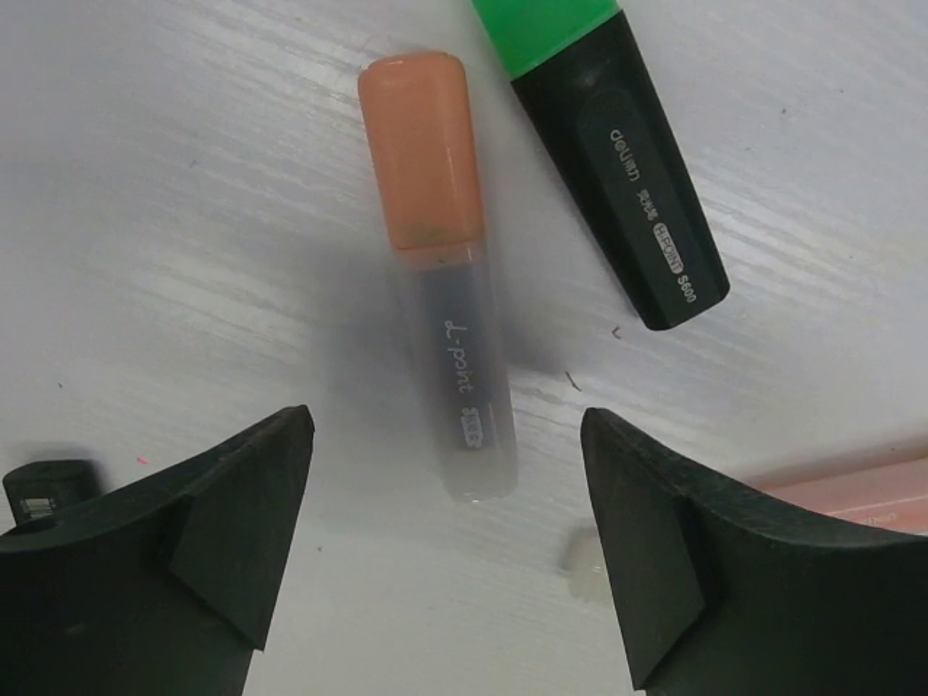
remaining stroke from fingertips to the green cap near (529, 29) - 4 cm.
the black marker near (569, 51) along-axis offset from fingertips - 4 cm.
lateral move to align with the green cap near (529, 29) - Right 2 cm.
gripper lateral delta to the black marker near (569, 51) - Right 3 cm.
remaining stroke from fingertips to the pastel orange marker near (413, 94) - 4 cm.
